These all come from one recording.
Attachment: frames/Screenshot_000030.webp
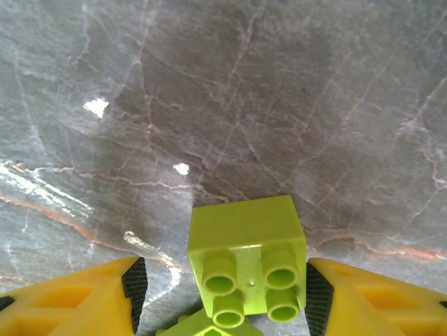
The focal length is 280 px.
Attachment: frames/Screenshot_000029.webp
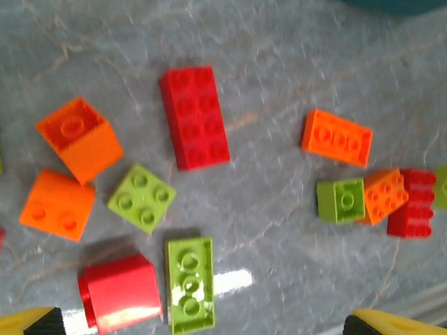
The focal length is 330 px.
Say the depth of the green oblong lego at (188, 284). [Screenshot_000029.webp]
About 9.0 inches from the camera.
